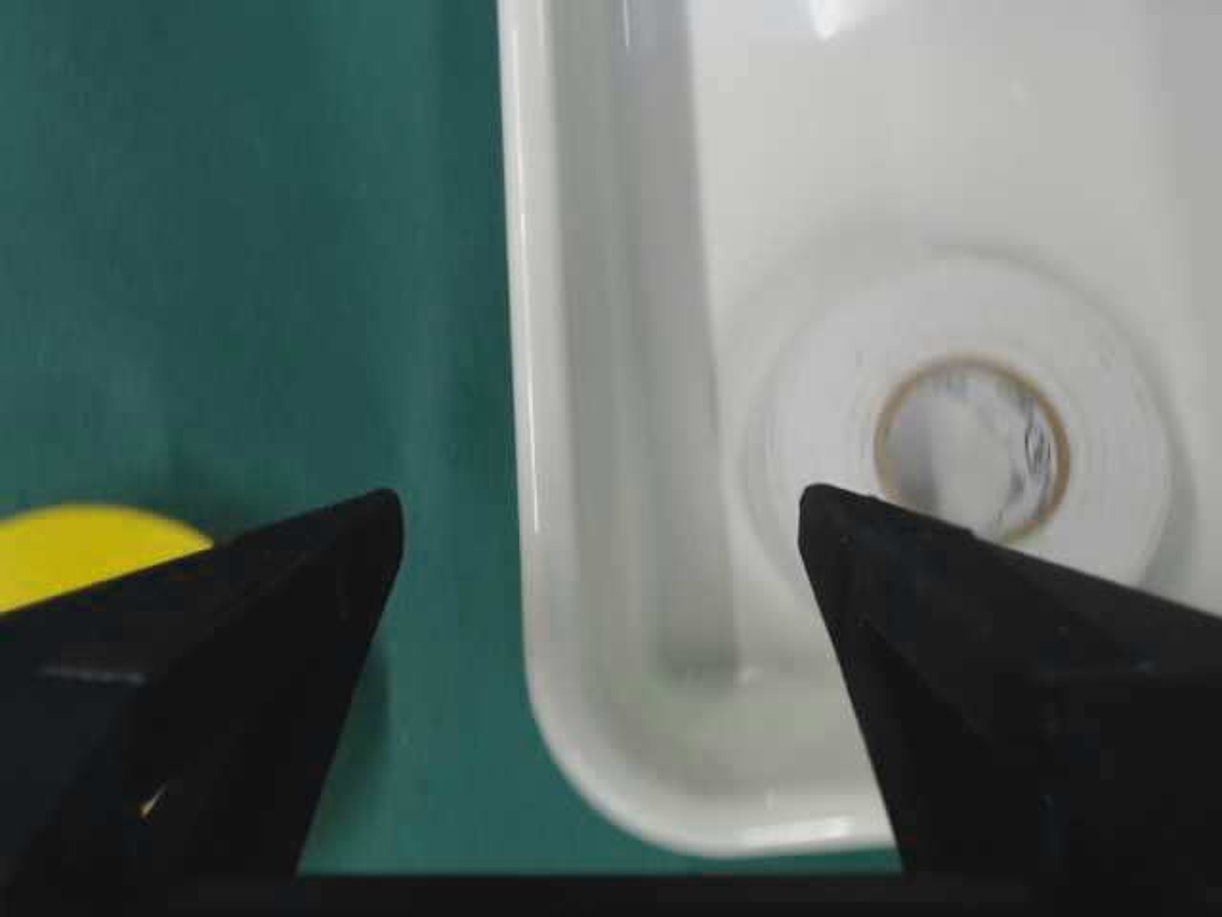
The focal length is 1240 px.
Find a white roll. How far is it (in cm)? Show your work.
Position in the image: (965, 390)
Edge pixels: (765, 399), (1163, 428)
Span in the image = √((1163 − 765)² + (428 − 399)²) = 399 px
True span ≈ 7.6 cm
Depth = focal length × true span / span in the image = 1240 × 7.6 / 399 = 23.6 cm
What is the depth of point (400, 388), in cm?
24.1
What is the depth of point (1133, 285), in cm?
25.7
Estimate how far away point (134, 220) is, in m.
0.241
